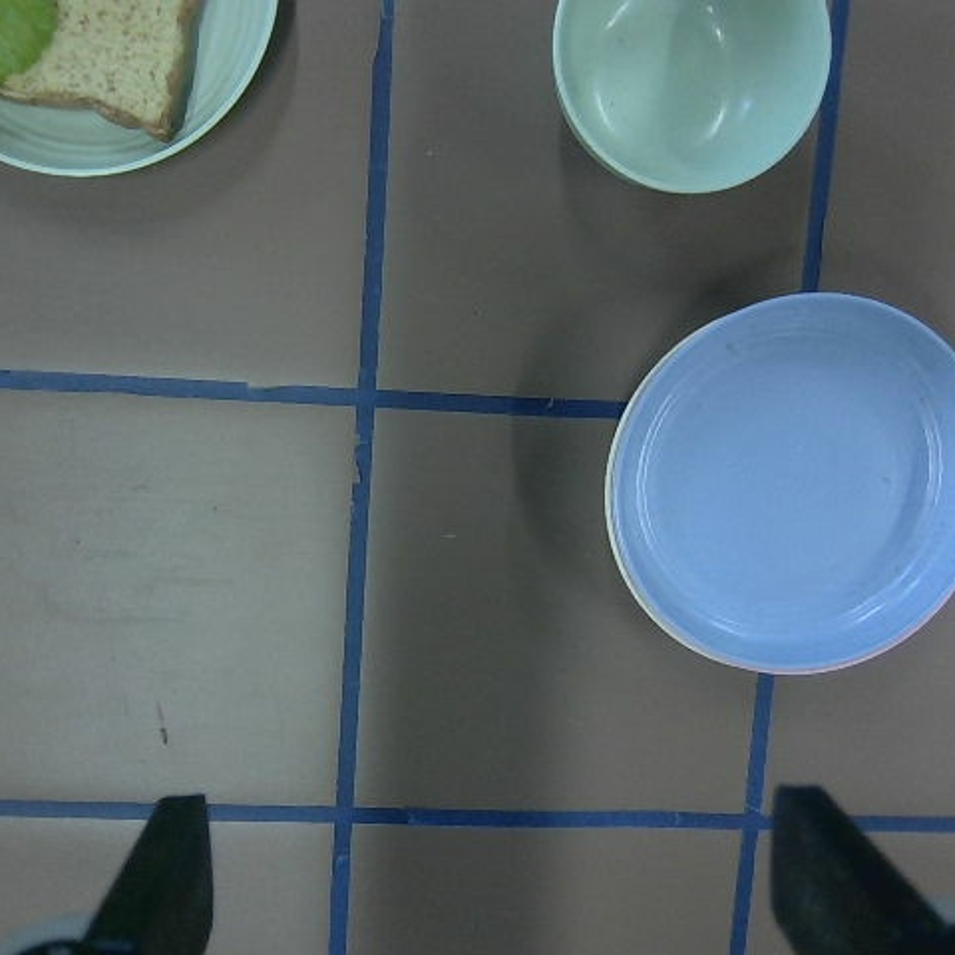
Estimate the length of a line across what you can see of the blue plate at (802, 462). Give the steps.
Physical size: about 20.4 cm
Edges: (801, 295), (801, 671)
Size in pixels = 671 - 295 = 376 px
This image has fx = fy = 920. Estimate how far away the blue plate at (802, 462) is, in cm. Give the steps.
Depth = focal length * physical size / size in pixels = 920 * 20.4 / 376 = 49.9 cm
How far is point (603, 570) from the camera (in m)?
0.528
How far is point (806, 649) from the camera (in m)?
0.514
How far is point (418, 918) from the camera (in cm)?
54.7
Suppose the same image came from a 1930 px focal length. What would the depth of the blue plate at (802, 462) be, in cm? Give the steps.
Depth = focal length * physical size / size in pixels = 1930 * 20.4 / 376 = 104.7 cm
